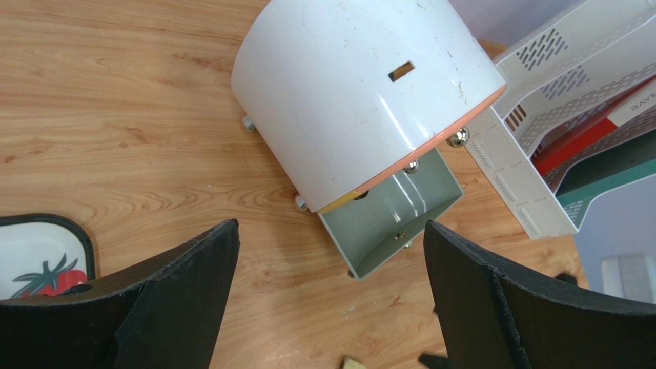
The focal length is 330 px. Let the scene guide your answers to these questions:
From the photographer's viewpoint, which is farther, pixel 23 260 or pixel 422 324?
pixel 422 324

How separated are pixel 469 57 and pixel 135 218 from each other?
0.368 m

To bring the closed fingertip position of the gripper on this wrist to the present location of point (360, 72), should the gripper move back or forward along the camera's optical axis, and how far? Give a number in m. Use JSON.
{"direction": "forward", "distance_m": 0.108}

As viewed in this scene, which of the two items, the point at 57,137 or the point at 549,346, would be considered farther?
the point at 57,137

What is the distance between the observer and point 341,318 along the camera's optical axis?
435 millimetres

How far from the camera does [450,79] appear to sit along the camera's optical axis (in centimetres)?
26.5

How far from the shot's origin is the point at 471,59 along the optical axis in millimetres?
281

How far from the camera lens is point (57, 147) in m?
0.343

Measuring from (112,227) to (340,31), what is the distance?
30.2 centimetres

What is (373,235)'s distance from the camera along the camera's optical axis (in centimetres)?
46.4

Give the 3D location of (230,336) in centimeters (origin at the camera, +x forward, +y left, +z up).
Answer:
(37.0, 11.4, -16.7)

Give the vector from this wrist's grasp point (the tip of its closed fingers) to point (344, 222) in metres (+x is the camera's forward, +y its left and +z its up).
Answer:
(0.301, -0.017, -0.028)

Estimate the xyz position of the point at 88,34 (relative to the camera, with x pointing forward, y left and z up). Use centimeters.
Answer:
(38.6, 28.7, 18.0)

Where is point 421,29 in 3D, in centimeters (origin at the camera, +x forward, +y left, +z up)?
(26.6, -7.1, 12.7)

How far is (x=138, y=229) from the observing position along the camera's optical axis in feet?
1.172

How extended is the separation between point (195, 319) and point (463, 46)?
0.285m

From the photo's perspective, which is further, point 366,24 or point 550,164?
point 550,164

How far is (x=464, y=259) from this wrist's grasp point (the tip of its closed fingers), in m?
0.063

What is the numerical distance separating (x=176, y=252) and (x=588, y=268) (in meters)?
0.895

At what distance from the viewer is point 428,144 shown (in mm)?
256

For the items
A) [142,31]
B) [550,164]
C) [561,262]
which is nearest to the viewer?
[142,31]

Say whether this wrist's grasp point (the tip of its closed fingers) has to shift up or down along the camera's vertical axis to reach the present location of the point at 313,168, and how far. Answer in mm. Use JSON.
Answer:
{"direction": "up", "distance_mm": 36}

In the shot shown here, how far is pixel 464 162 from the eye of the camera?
2.065 feet

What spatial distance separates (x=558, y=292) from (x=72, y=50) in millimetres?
492

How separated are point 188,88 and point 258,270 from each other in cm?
24.8

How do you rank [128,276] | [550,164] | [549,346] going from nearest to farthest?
1. [549,346]
2. [128,276]
3. [550,164]

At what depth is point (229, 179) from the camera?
0.418 meters
